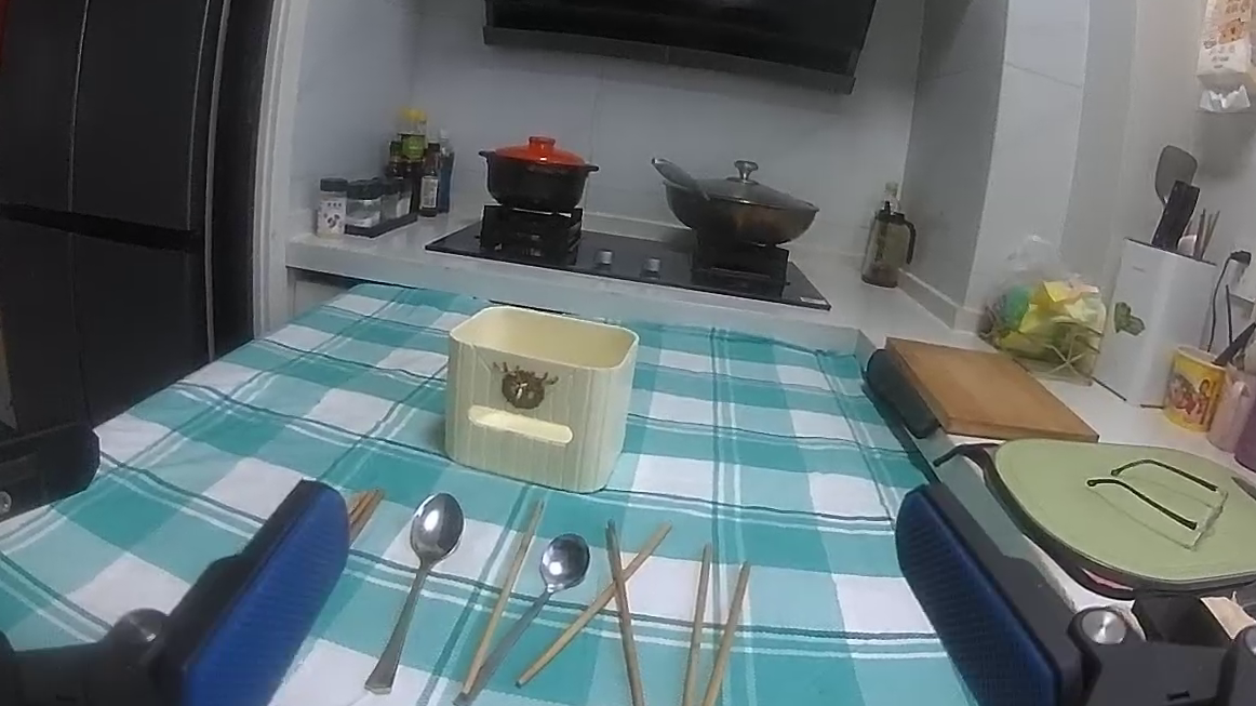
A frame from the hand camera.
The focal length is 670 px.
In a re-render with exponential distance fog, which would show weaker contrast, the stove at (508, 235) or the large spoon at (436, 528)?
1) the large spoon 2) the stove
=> 2)
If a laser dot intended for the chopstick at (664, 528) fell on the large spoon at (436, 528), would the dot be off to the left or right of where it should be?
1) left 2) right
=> 1)
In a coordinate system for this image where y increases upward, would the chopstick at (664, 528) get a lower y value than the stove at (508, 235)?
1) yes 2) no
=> 1)
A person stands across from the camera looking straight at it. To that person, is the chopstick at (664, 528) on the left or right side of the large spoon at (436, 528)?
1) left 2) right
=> 1)
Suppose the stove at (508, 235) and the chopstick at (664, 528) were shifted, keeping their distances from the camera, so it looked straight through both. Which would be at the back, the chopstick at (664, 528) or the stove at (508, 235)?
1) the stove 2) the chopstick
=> 1)
